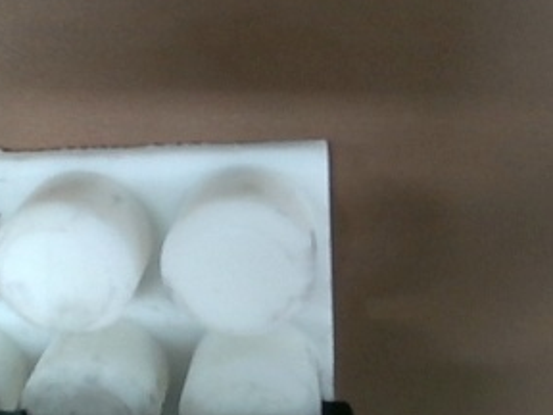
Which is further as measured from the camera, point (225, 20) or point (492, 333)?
point (492, 333)

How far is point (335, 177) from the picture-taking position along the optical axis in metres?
0.14

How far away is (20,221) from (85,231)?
0.48 inches

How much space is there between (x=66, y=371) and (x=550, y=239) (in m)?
0.10

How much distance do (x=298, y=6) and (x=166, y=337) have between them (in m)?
0.07

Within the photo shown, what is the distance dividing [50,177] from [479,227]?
0.08 m

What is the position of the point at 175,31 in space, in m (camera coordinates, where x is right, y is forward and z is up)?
(-0.019, 0.135, 0.033)

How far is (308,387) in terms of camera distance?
0.449 ft

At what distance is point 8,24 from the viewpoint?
5.36 inches

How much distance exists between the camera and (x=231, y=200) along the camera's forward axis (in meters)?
0.12

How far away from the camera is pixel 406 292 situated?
0.506 feet

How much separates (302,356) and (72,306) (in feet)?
0.14

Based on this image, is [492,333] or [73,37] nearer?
[73,37]

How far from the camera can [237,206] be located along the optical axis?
0.406 feet

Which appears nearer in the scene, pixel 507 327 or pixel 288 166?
pixel 288 166

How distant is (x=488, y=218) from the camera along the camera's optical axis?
0.15 m

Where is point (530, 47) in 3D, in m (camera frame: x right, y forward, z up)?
(0.045, 0.133, 0.028)

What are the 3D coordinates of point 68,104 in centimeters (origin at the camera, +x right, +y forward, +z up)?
(-4.1, 14.2, 2.0)

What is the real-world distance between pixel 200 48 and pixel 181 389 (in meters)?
0.07

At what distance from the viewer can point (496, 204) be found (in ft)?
0.48

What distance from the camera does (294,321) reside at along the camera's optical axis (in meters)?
0.14
